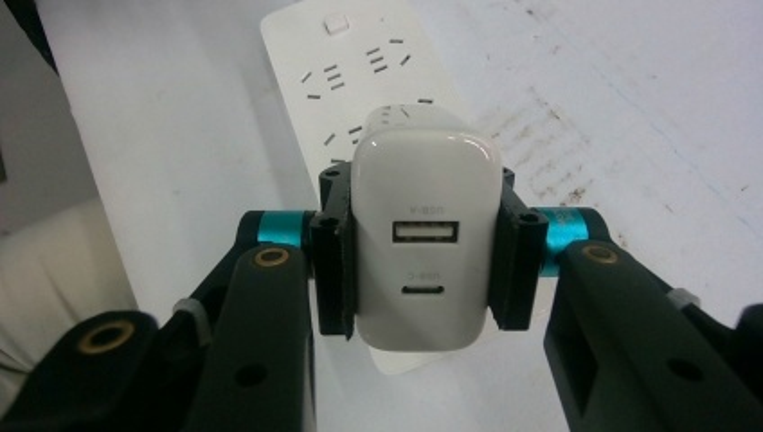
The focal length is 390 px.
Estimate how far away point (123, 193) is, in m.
0.24
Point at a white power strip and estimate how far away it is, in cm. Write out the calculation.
Position in the image: (353, 58)
Edges: (286, 107), (426, 37)
Size in pixels = √((426 - 286)² + (107 - 37)²) = 157 px
Real size ≈ 8.6 cm
Depth = focal length · real size / size in pixels = 390 · 8.6 / 157 = 21.4 cm
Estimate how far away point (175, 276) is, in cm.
22.5
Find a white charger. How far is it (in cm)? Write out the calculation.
Position in the image: (427, 168)
Edges: (357, 227), (493, 227)
Size in pixels = 493 - 357 = 136 px
Real size ≈ 3.3 cm
Depth = focal length · real size / size in pixels = 390 · 3.3 / 136 = 9.5 cm
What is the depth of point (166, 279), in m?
0.23
